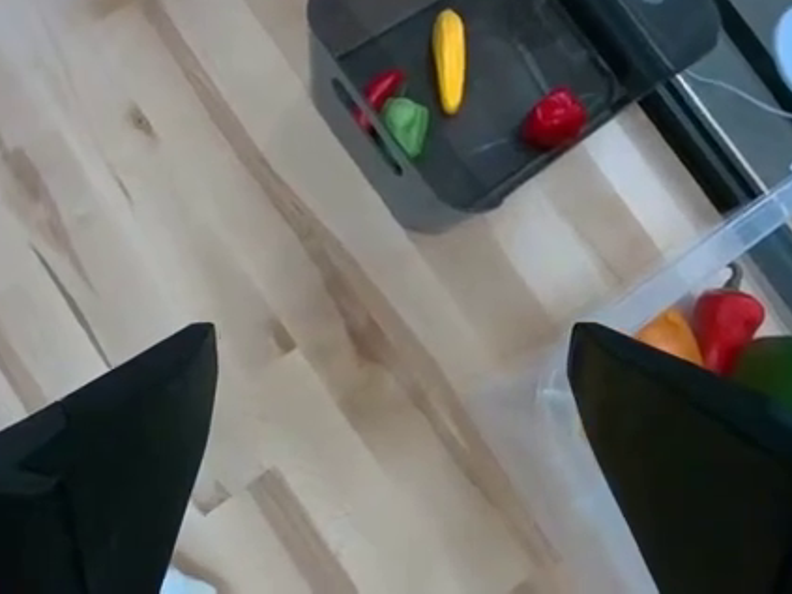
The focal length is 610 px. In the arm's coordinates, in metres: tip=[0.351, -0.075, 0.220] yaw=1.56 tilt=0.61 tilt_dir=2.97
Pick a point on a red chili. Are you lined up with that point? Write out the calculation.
Red chili: pixel (731, 313)
Where the gripper would land if lowered vertically: (324, 388)
Gap right in the picture: about 0.225 m
Gap up in the picture: about 0.039 m
Picture right, in the arm's axes = (cos(yaw), sin(yaw)) = (cos(1.56), sin(1.56)) = (0.011, 1.000)
Picture up, in the arm's axes = (-sin(yaw), cos(yaw)) = (-1.000, 0.011)
Move = gap right * picture right + gap up * picture up = 0.225 * (0.011, 1.000) + 0.039 * (-1.000, 0.011) = (-0.037, 0.225) m
New position = tip + move = (0.351, -0.075) + (-0.037, 0.225) = (0.314, 0.150) m
Distance to move = sqrt((-0.037)^2 + 0.225^2) = 0.228 m
Lined up (within 0.02 m)? 0.228 >= 0.02, so no
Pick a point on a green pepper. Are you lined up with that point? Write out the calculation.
Green pepper: pixel (405, 115)
Where the gripper would land if lowered vertically: (324, 388)
Gap right in the picture: about 0.040 m
Gap up in the picture: about 0.144 m
Picture right, in the arm's axes = (cos(yaw), sin(yaw)) = (cos(1.56), sin(1.56)) = (0.011, 1.000)
Picture up, in the arm's axes = (-sin(yaw), cos(yaw)) = (-1.000, 0.011)
Move = gap right * picture right + gap up * picture up = 0.040 * (0.011, 1.000) + 0.144 * (-1.000, 0.011) = (-0.144, 0.042) m
New position = tip + move = (0.351, -0.075) + (-0.144, 0.042) = (0.207, -0.033) m
Distance to move = sqrt((-0.144)^2 + 0.042^2) = 0.150 m
Lined up (within 0.02 m)? 0.150 >= 0.02, so no
